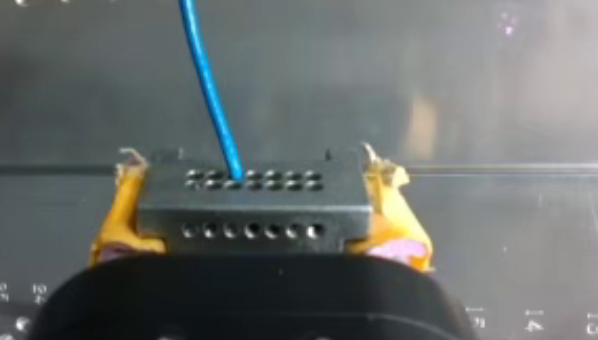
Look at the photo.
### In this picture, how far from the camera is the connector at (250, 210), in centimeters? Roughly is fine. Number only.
11

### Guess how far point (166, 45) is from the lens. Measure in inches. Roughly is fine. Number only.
9

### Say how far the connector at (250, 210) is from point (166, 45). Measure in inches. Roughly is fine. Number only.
5

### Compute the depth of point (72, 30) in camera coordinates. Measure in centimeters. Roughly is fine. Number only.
24

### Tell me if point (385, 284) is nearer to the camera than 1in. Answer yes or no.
no

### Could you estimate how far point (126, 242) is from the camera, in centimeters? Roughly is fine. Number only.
11

